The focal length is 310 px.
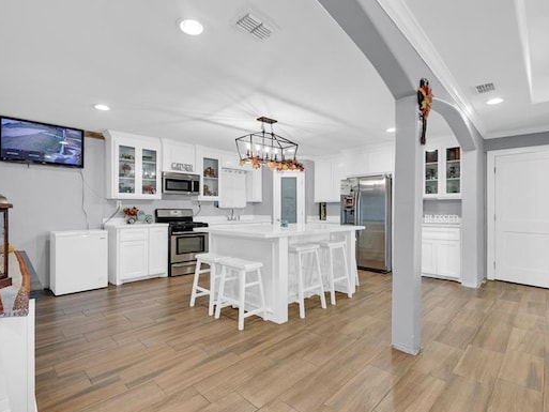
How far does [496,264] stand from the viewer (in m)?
5.01

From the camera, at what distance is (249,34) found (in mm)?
2164

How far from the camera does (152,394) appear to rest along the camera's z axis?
1879 mm

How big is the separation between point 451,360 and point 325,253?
193cm

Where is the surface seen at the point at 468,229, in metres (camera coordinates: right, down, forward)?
(2.78, 0.34, 4.63)

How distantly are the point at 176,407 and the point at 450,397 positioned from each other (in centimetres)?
164

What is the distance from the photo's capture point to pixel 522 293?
14.1 feet

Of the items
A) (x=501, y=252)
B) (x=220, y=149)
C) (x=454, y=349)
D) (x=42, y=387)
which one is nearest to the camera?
(x=42, y=387)

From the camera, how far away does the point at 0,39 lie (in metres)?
2.14

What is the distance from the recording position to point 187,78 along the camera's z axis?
9.34ft

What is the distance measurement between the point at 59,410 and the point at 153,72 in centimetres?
256

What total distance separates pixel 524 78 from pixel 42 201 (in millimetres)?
5826

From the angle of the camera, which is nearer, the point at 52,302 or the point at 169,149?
the point at 52,302

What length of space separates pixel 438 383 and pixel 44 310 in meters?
3.82

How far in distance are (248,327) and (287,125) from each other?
276 cm

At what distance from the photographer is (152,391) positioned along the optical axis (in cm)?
191

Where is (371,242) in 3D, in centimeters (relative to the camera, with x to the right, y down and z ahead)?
(174, 66, 568)

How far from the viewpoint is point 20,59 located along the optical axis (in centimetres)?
242

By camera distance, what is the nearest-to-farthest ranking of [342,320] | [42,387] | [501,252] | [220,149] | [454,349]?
1. [42,387]
2. [454,349]
3. [342,320]
4. [501,252]
5. [220,149]

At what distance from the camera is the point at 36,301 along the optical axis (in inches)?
146

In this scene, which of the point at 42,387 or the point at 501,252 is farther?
the point at 501,252

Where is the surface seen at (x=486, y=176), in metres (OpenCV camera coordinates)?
(3.31, -0.47, 5.06)

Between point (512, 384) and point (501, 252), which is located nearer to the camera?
point (512, 384)
